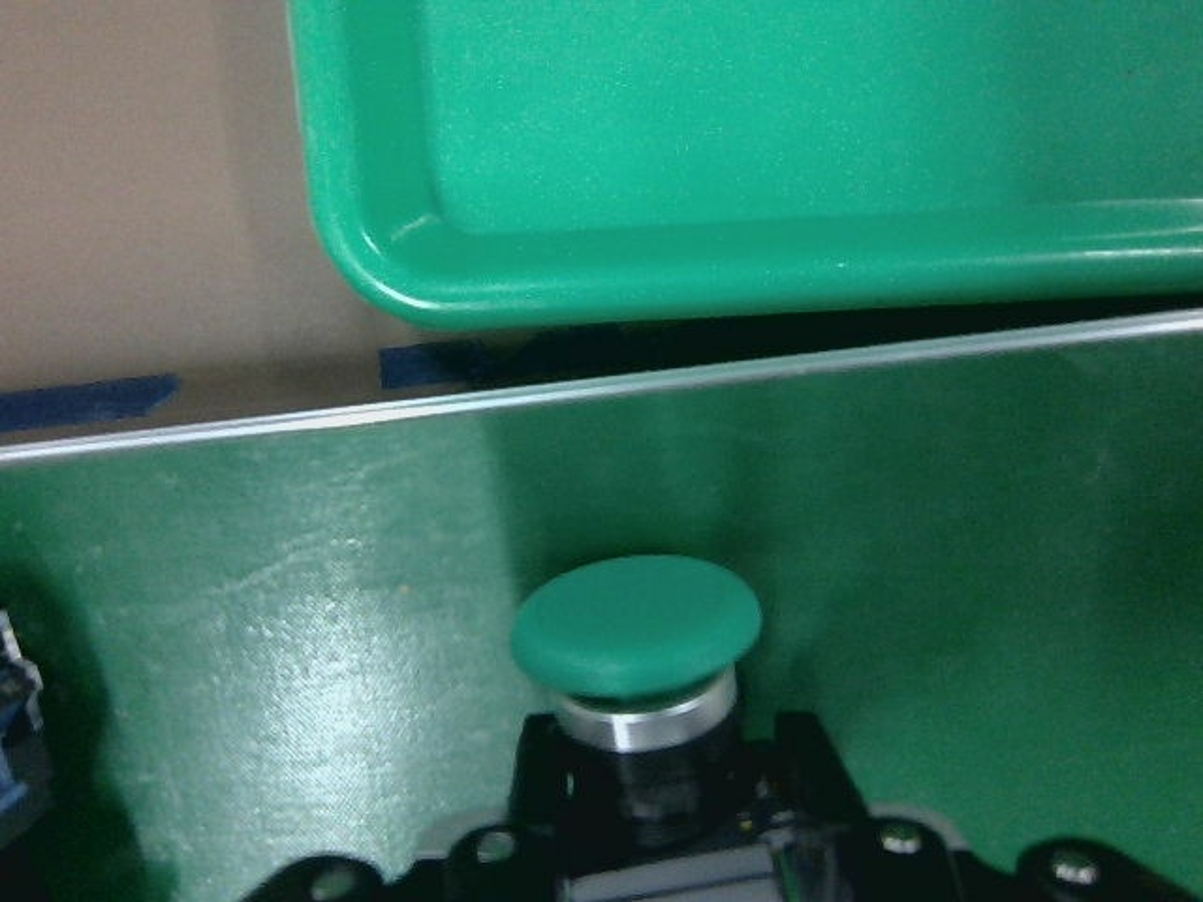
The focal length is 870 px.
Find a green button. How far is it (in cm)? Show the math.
Pixel: (624, 628)
Edges: (514, 627), (758, 627)
Apparent size = 758 - 514 = 244 px
Actual size: about 3.8 cm
Depth = focal length * actual size / apparent size = 870 * 3.8 / 244 = 13.5 cm
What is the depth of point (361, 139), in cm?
18.4
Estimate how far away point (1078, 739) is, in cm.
15.4
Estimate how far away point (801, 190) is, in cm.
20.3
